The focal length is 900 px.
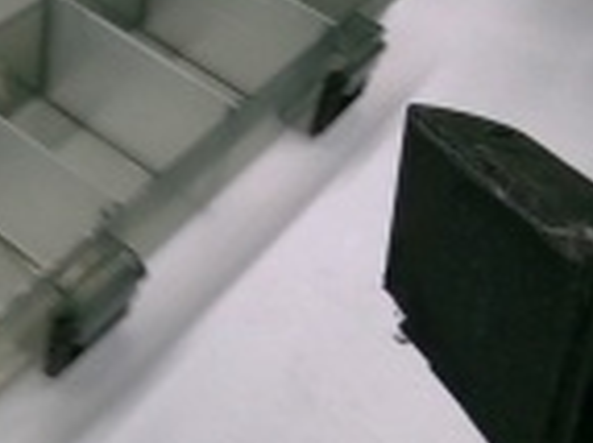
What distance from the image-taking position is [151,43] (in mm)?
295

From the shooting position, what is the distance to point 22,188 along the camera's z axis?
0.211m

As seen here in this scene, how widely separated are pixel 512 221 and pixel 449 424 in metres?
0.158

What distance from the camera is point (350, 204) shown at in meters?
0.275

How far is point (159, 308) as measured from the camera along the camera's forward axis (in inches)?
9.18

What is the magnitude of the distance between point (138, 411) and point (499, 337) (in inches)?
5.46

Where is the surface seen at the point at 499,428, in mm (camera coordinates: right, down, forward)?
(18, 19, 92)

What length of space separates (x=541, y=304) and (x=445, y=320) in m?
0.016

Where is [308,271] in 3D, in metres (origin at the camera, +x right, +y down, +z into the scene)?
(0.002, 0.013, 0.255)

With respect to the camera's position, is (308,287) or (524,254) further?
(308,287)

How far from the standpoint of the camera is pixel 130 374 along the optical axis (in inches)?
8.61

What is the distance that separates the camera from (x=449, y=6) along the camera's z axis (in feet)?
1.161

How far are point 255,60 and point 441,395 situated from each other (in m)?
0.112

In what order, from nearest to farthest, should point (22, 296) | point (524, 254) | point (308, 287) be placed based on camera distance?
point (524, 254) < point (22, 296) < point (308, 287)

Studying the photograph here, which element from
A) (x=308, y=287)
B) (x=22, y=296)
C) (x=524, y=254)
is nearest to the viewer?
(x=524, y=254)

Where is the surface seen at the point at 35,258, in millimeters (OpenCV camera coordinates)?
(-67, 10, 227)

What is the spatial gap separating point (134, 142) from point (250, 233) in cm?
4.2

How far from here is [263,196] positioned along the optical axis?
268 mm

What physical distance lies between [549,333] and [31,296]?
12.1 cm

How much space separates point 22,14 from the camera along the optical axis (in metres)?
0.232

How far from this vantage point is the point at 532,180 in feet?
0.306
